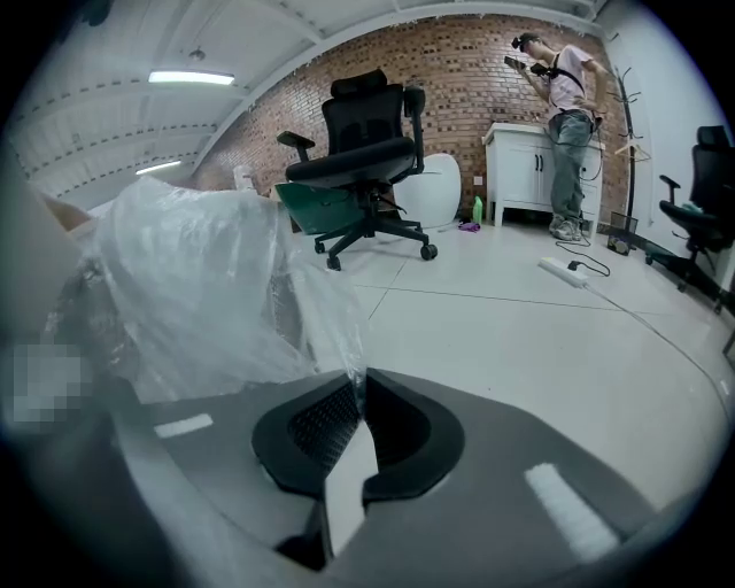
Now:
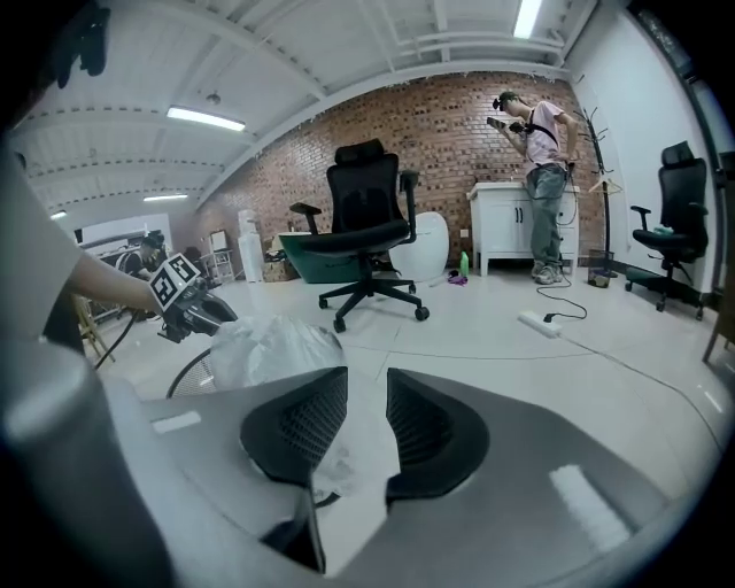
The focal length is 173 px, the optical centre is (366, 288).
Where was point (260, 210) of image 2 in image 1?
[256, 165]
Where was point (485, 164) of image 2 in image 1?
[502, 109]
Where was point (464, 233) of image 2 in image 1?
[478, 181]
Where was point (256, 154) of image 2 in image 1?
[249, 107]
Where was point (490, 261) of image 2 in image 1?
[506, 210]
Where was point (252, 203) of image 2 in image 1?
[247, 158]
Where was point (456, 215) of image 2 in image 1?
[470, 160]
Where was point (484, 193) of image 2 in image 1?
[501, 135]
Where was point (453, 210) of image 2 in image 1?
[466, 155]
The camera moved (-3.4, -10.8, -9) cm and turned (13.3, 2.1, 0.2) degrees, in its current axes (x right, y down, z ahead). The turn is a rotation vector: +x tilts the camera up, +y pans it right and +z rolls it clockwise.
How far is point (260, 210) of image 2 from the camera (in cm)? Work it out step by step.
Same point in image 1: (256, 165)
Lens distortion: too large to triangulate
Depth by eye ≈ 280.7 cm
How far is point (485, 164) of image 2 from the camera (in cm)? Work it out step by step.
Same point in image 1: (502, 109)
Lens distortion: too large to triangulate
Depth by eye ≈ 140.0 cm
